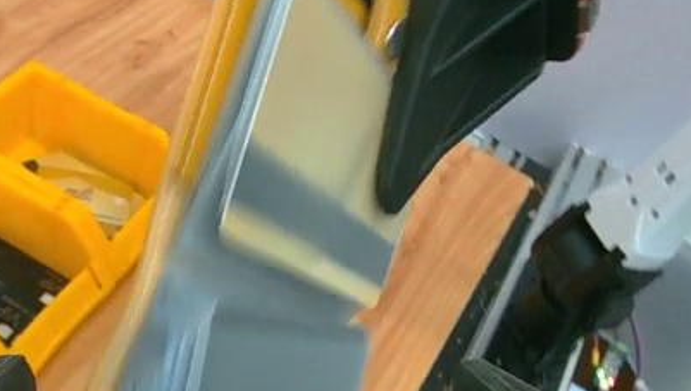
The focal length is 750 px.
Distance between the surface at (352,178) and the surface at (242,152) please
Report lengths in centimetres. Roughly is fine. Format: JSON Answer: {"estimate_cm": 5}
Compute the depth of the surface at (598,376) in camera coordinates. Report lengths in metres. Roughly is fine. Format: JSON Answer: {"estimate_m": 0.71}
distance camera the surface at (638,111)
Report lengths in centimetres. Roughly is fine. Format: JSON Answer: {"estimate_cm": 90}
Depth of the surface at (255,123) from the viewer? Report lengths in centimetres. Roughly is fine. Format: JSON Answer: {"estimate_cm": 14}
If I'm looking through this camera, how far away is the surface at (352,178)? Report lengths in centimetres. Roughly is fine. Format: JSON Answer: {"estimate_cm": 19}
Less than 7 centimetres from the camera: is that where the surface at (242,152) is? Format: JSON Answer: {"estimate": false}
